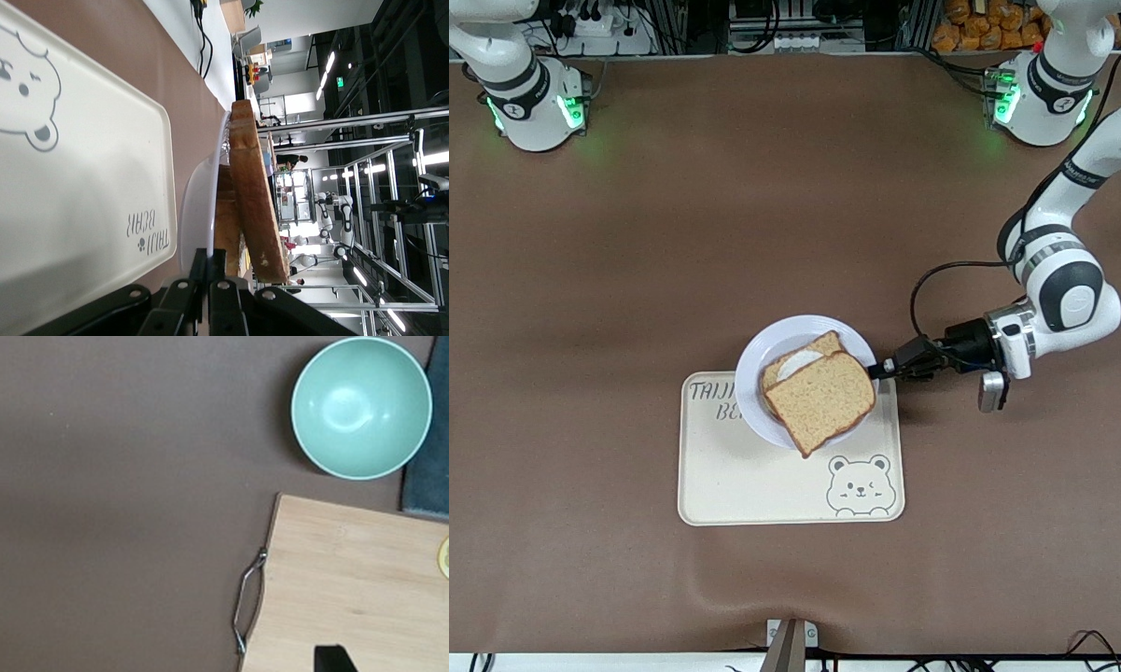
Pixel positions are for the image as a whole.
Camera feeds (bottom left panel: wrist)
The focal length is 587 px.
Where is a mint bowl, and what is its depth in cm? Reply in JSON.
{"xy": [360, 408], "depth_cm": 58.1}
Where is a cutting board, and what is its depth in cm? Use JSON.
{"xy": [375, 607], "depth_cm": 60.3}
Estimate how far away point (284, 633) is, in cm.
60.2
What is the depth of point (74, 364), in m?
0.575
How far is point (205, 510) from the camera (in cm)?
59.6
